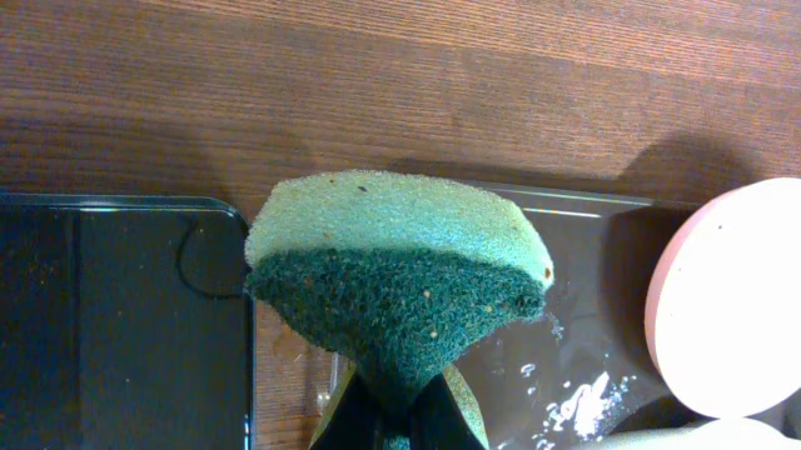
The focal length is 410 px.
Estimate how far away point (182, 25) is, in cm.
23.0
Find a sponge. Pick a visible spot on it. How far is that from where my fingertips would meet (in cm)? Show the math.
Where the fingertips would meet: pixel (397, 369), depth ~ 9.5 cm
Sponge: pixel (398, 260), depth ~ 6.8 cm
Ahead = object depth - fingertip depth = 6.8 - 9.5 = -2.7 cm
Right of the fingertips ~ 0.0 cm
Down from the fingertips ~ -2.8 cm
Distance = sqrt(ahead**2 + right**2 + down**2) = sqrt((-2.7)**2 + 0.0**2 + (-2.8)**2) = 3.9 cm
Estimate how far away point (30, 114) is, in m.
0.22
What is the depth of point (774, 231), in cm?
31.7
